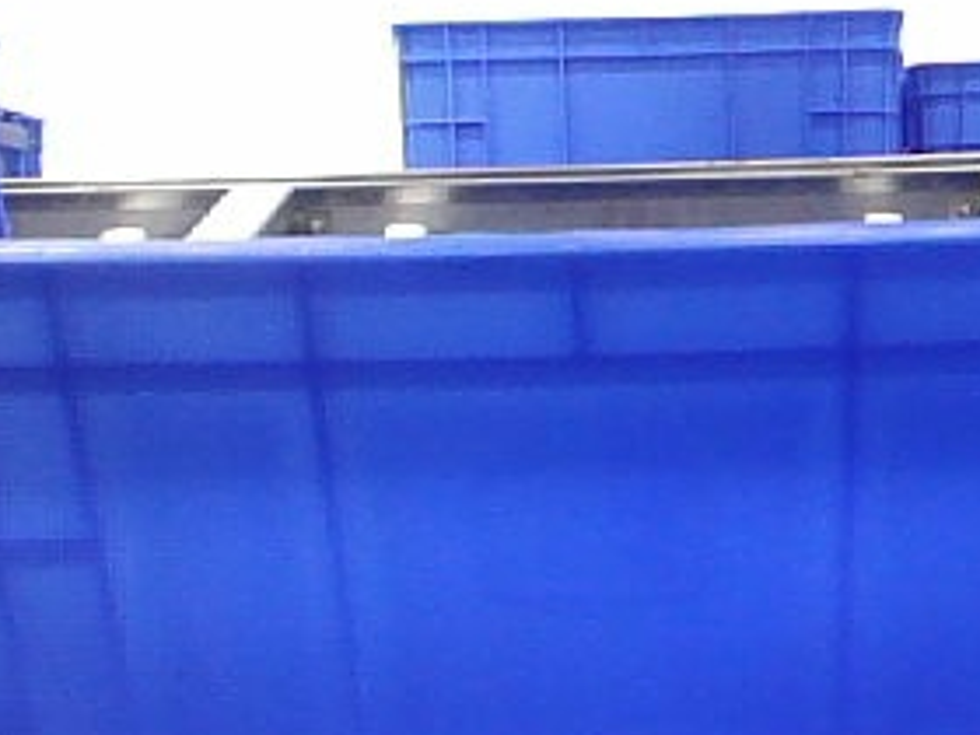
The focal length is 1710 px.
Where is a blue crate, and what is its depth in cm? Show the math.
Position in the image: (708, 89)
Opposite edges: (405, 96), (899, 82)
Span in the image = √((899 − 405)² + (96 − 82)²) = 494 px
True span ≈ 37.5 cm
Depth = focal length × true span / span in the image = 1710 × 37.5 / 494 = 129.8 cm
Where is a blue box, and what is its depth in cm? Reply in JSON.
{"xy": [117, 684], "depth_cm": 47.0}
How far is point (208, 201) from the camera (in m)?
1.03
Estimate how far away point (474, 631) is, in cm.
46.3
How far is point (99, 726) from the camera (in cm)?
47.6
